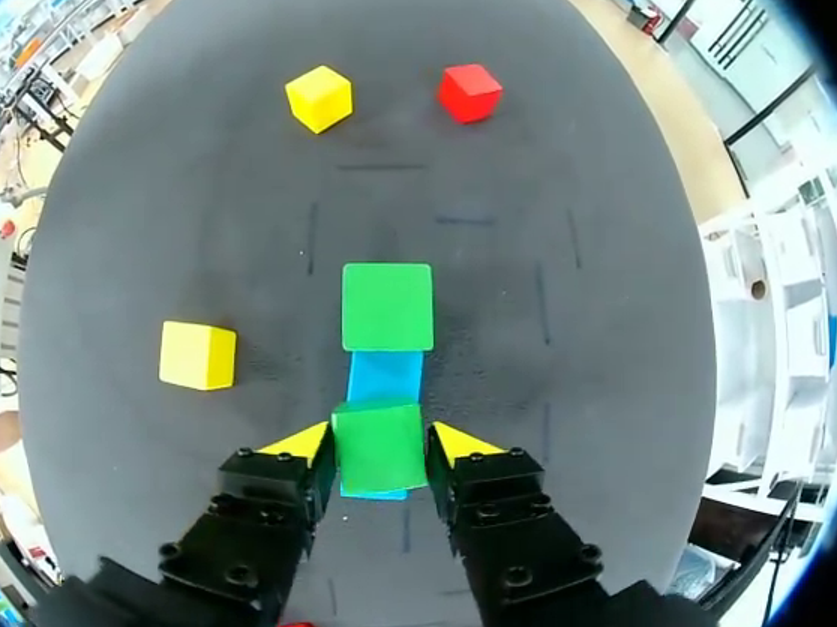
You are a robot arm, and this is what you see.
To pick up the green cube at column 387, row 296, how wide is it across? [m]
About 0.030 m

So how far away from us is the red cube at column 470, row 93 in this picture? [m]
About 0.159 m

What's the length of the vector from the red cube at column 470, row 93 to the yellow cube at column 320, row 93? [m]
About 0.092 m

